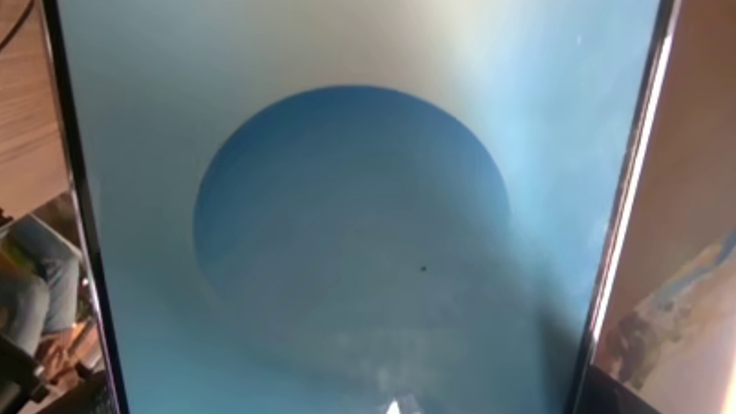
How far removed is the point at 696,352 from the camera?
7.524 ft

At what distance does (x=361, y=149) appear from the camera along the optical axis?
2.96 inches

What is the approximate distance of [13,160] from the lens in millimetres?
534

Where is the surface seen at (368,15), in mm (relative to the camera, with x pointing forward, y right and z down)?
(69, 0, -23)

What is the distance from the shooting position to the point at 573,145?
0.245ft

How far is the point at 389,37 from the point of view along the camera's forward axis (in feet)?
0.230

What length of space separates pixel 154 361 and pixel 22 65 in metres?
0.422

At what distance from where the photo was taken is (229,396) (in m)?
0.088

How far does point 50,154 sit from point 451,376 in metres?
0.628

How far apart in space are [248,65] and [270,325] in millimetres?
36

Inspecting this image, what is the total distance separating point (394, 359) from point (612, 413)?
0.096 ft

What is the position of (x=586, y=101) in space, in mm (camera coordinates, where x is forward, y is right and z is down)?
(73, 26, -13)

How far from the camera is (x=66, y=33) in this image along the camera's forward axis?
0.069 m

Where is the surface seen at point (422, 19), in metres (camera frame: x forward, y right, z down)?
(0.069, 0.006, -0.022)

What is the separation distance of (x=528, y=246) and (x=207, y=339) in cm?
4.6

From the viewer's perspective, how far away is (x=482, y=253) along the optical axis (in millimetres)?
81

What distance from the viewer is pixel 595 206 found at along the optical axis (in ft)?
0.255

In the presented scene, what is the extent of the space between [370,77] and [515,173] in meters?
0.022
